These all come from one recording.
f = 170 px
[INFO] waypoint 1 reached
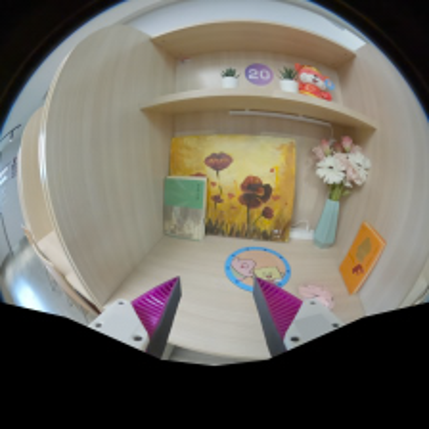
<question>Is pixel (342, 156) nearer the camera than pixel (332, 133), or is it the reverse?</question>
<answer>pixel (342, 156)</answer>
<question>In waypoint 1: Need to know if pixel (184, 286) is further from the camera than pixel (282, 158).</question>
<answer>no</answer>
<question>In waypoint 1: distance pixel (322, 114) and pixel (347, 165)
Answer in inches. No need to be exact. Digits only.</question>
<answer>7</answer>
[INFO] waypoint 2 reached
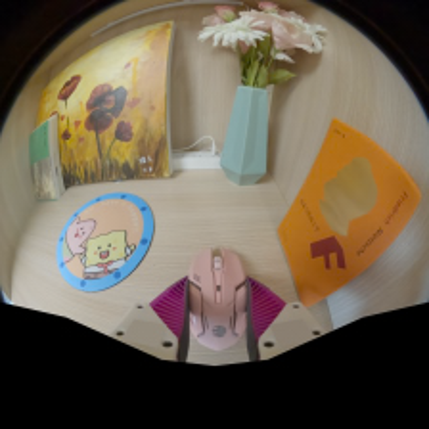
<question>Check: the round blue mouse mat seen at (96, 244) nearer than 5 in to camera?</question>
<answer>no</answer>
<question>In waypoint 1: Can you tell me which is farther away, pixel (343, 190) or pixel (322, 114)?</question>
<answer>pixel (343, 190)</answer>
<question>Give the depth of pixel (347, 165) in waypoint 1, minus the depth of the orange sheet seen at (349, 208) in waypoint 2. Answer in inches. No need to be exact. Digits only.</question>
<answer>11</answer>
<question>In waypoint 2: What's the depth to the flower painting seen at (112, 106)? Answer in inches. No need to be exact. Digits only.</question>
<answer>9</answer>
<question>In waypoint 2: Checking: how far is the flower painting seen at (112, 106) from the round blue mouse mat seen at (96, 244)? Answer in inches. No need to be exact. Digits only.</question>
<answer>11</answer>
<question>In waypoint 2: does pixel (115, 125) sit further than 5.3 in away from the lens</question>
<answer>yes</answer>
